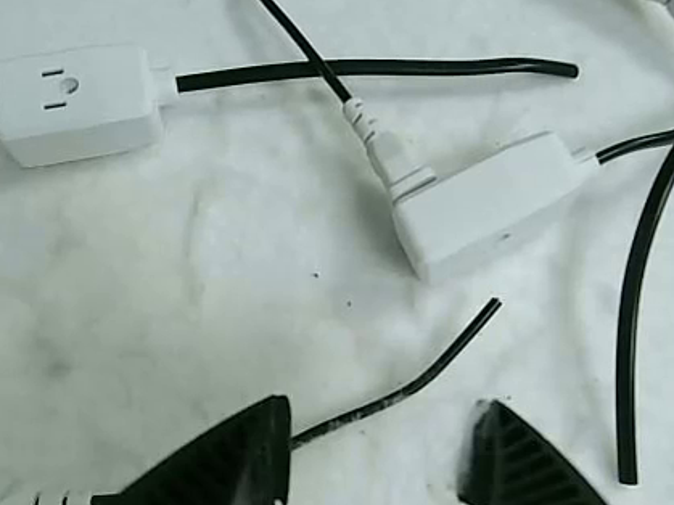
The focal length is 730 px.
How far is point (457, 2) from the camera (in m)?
0.254
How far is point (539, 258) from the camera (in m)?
0.223
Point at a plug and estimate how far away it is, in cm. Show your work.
Position in the image: (84, 103)
Endpoints: (77, 50), (94, 157)
Size in the image = √((94 − 77)² + (157 − 50)²) = 108 px
Physical size ≈ 3.4 cm
Distance from the camera = focal length × physical size ÷ size in the image = 730 × 3.4 ÷ 108 = 23.0 cm
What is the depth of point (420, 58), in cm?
24.9
